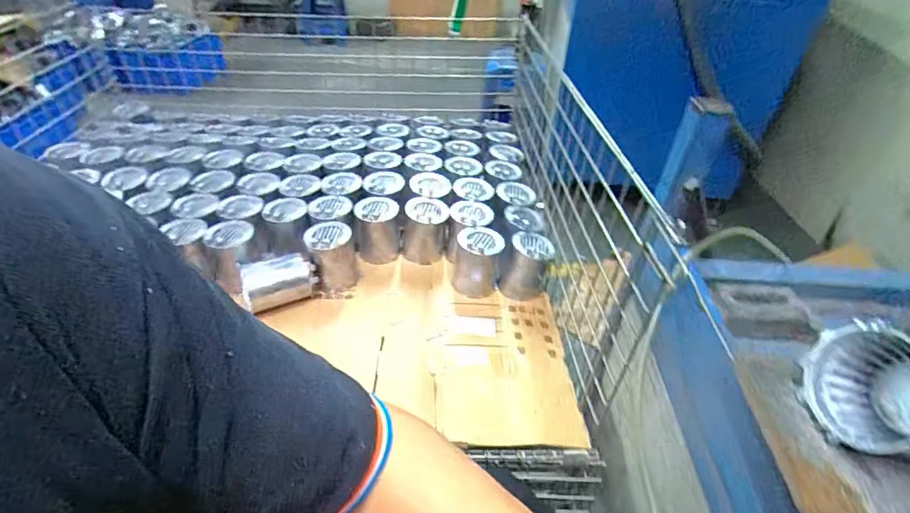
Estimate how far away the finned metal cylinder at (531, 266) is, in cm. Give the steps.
Opposite edges: (537, 233), (518, 300)
True size ≈ 14.0 cm
Apparent size = sqrt((537 - 518)^2 + (300 - 233)^2) = 70 px
Focal length ≈ 460 px
Depth = focal length * true size / apparent size = 460 * 14.0 / 70 = 92.0 cm
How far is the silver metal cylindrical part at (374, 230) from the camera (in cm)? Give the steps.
Opposite edges: (376, 196), (376, 264)
True size ≈ 14.5 cm
Apparent size = 264 - 196 = 68 px
Depth = focal length * true size / apparent size = 460 * 14.5 / 68 = 98.1 cm
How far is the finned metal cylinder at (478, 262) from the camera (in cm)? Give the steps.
Opposite edges: (478, 227), (478, 298)
True size ≈ 14.1 cm
Apparent size = 298 - 227 = 71 px
Depth = focal length * true size / apparent size = 460 * 14.1 / 71 = 91.4 cm
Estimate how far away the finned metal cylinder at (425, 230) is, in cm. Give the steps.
Opposite edges: (424, 197), (424, 264)
True size ≈ 14.4 cm
Apparent size = 264 - 197 = 67 px
Depth = focal length * true size / apparent size = 460 * 14.4 / 67 = 98.9 cm
